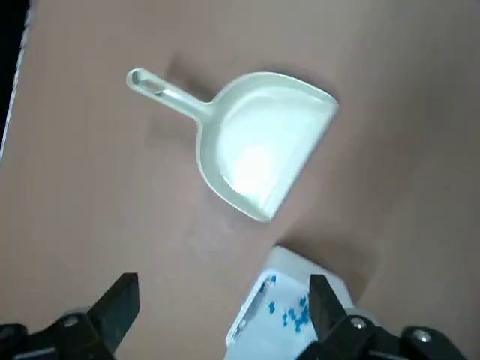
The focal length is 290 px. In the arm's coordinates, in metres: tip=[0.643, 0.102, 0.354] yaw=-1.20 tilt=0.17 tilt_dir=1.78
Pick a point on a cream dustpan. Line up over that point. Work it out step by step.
Cream dustpan: at (254, 154)
Going straight down, the gripper lands at: (273, 192)
Offset right in the picture ≈ -0.032 m
Offset up in the picture ≈ 0.067 m
Picture right, in the arm's axes = (cos(yaw), sin(yaw)) = (cos(-1.20), sin(-1.20)) = (0.362, -0.932)
Picture up, in the arm's axes = (-sin(yaw), cos(yaw)) = (0.932, 0.362)
Move = offset right * picture right + offset up * picture up = -0.032 * (0.362, -0.932) + 0.067 * (0.932, 0.362) = (0.051, 0.054) m
Goal = tip + move = (0.643, 0.102) + (0.051, 0.054) = (0.694, 0.156) m
Distance to move = sqrt(0.051^2 + 0.054^2) = 0.074 m
Lined up before moving (within 0.02 m)? 0.074 >= 0.02, so no
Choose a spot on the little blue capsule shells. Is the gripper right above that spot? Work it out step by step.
Little blue capsule shells: at (293, 313)
Going straight down, the gripper lands at: (273, 192)
Offset right in the picture ≈ 0.038 m
Offset up in the picture ≈ -0.220 m
Picture right, in the arm's axes = (cos(yaw), sin(yaw)) = (cos(-1.20), sin(-1.20)) = (0.362, -0.932)
Picture up, in the arm's axes = (-sin(yaw), cos(yaw)) = (0.932, 0.362)
Move = offset right * picture right + offset up * picture up = 0.038 * (0.362, -0.932) + (-0.220) * (0.932, 0.362) = (-0.191, -0.115) m
Goal = tip + move = (0.643, 0.102) + (-0.191, -0.115) = (0.452, -0.013) m
Distance to move = sqrt((-0.191)^2 + (-0.115)^2) = 0.223 m
Lined up (within 0.02 m)? 0.223 >= 0.02, so no
